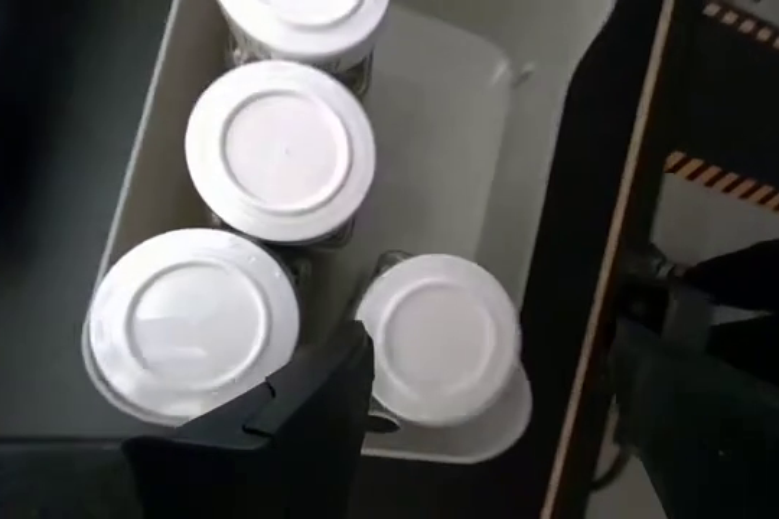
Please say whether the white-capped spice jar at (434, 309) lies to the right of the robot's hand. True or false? False
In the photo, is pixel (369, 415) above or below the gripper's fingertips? Below
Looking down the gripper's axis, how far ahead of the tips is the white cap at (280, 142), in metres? 0.016 m
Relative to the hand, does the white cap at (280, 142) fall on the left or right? Left
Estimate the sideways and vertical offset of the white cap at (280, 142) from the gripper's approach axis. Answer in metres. 0.049 m left, 0.045 m up
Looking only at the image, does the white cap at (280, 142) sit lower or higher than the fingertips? Higher
